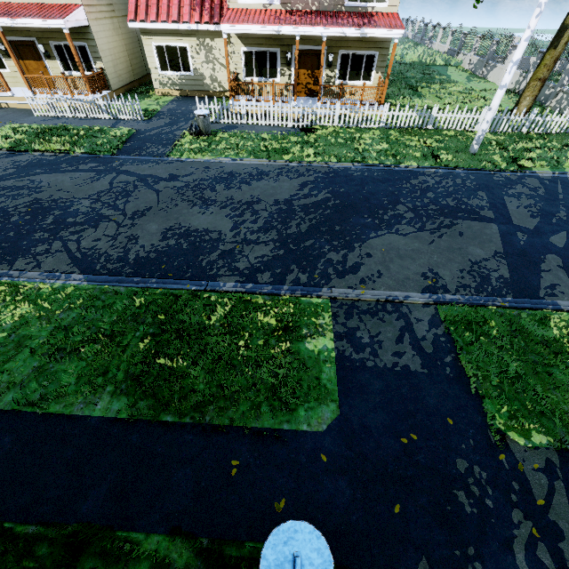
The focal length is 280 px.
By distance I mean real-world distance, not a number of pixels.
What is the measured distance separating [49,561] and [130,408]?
170 cm

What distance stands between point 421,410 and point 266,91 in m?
15.7

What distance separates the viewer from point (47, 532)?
334cm

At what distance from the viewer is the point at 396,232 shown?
7.96 metres

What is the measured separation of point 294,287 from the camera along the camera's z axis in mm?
6426

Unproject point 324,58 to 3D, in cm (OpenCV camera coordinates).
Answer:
(209, -1167, 1468)

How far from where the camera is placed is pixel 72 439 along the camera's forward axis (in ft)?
13.2

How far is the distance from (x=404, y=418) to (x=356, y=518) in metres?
1.51

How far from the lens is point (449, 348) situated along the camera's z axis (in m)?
5.28

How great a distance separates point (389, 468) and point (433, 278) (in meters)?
4.39

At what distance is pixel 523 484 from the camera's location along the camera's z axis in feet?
12.3

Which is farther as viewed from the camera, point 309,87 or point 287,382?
point 309,87

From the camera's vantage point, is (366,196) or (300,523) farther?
(366,196)

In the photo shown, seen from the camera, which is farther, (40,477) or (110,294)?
(110,294)

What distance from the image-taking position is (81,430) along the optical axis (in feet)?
13.5

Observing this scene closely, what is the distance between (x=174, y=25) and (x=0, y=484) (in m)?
19.2

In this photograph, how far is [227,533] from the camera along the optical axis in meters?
3.36

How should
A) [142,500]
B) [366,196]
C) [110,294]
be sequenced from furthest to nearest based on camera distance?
[366,196] > [110,294] > [142,500]

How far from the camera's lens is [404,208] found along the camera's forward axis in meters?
8.87

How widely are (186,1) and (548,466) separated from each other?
21427mm

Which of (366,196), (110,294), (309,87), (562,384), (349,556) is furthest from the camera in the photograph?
(309,87)

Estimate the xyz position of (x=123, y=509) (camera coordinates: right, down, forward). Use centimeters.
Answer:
(-198, 277, 350)

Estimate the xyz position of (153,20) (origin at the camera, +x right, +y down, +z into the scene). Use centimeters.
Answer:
(-669, -1346, 1452)
